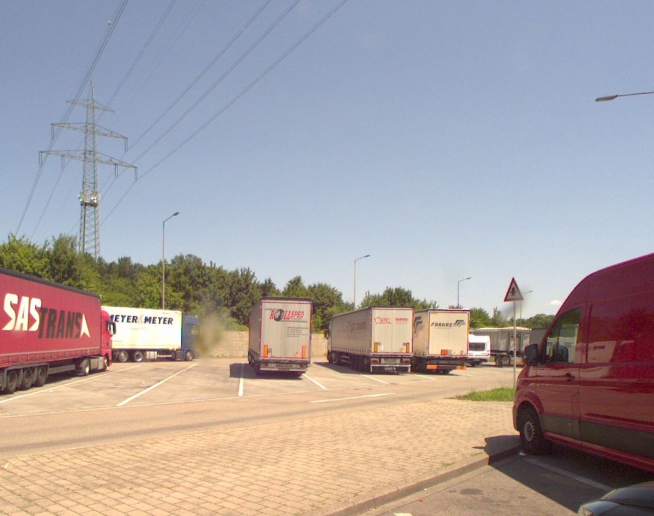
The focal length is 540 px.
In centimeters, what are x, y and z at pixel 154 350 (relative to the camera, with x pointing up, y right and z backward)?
(-705, -1366, -4075)

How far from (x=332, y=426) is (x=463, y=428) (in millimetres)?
2315

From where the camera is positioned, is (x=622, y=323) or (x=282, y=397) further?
(x=282, y=397)

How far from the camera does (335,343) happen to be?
4366 cm

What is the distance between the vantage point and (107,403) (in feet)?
48.7

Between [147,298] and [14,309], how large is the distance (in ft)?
111

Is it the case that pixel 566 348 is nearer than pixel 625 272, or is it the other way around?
pixel 625 272

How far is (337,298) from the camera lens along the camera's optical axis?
245 feet

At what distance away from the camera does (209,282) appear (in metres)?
56.8

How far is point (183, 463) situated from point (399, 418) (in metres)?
5.84

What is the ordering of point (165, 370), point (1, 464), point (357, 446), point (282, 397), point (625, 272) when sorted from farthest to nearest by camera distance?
point (165, 370)
point (282, 397)
point (357, 446)
point (625, 272)
point (1, 464)

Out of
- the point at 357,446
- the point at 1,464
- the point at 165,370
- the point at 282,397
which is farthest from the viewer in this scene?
the point at 165,370

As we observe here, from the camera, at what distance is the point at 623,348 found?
6.41m

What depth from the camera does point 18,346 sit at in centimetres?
1661

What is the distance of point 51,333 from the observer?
19740mm

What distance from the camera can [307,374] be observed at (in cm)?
3053

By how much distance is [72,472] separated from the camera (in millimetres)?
5540

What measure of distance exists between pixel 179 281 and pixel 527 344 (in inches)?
1937

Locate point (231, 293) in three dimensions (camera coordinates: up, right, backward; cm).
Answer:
(-370, -1071, -5874)

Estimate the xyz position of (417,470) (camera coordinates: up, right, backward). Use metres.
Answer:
(-2.54, 1.08, -6.57)

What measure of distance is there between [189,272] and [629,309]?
2113 inches

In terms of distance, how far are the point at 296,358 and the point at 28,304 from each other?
13.0m
